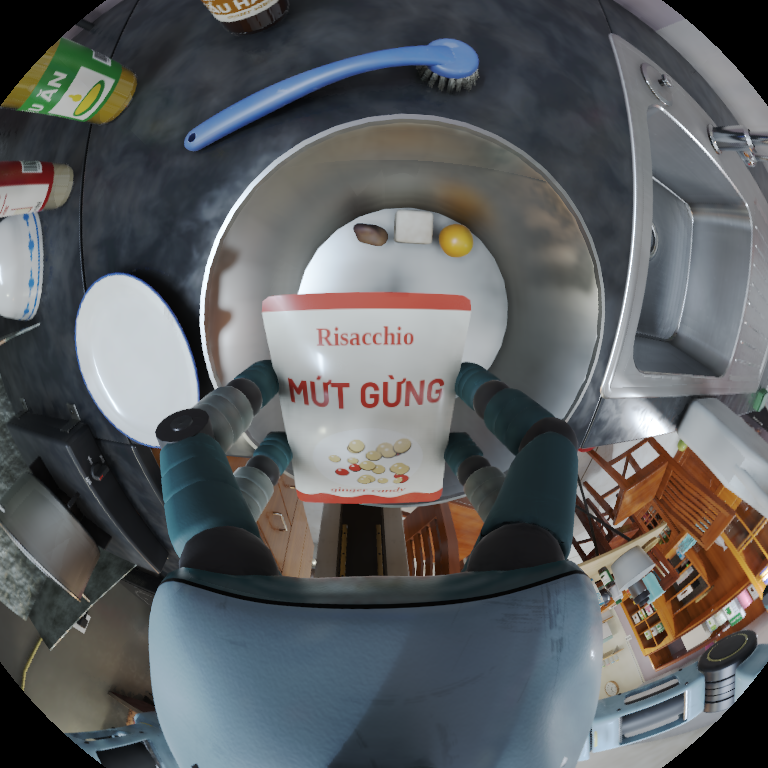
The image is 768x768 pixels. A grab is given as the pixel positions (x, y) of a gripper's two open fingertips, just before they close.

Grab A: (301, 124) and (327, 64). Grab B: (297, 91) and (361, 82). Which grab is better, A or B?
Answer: A

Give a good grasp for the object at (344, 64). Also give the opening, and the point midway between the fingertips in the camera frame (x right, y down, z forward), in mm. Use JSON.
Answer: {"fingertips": [[345, 57], [353, 107]], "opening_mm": 57, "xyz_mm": [-27, -233, 130]}

